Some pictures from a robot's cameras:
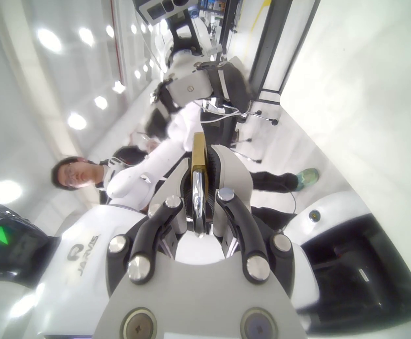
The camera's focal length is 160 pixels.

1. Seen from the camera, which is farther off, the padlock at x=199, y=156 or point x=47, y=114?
That would be point x=47, y=114.
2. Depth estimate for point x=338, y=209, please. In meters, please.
Estimated at 0.55 m.
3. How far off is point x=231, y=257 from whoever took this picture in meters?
About 0.06 m from the camera.
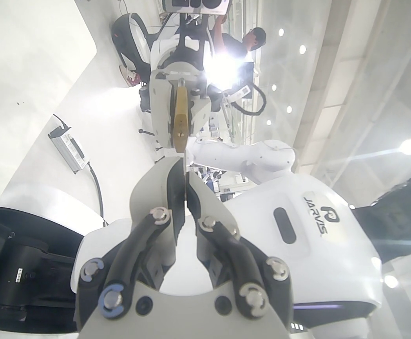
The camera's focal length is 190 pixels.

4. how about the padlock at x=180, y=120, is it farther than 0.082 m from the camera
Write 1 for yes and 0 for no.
1
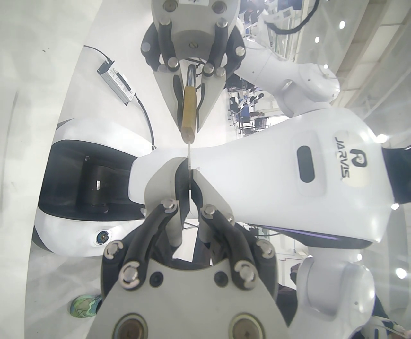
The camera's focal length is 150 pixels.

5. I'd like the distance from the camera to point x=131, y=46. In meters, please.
Depth: 1.25 m.
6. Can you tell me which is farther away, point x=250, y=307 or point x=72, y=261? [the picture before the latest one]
The farther one is point x=72, y=261.
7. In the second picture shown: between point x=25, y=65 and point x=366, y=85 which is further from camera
Point x=366, y=85.
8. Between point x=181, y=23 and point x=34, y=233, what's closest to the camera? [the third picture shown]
That's point x=181, y=23.
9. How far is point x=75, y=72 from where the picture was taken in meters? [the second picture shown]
That's 0.42 m.
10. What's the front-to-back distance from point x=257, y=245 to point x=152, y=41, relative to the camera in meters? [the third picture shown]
It's 0.05 m deeper.
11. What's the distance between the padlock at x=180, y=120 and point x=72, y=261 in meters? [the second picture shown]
roughly 0.80 m
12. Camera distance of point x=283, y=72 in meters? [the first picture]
About 1.54 m from the camera.
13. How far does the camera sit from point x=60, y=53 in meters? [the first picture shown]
Maybe 2.56 m.
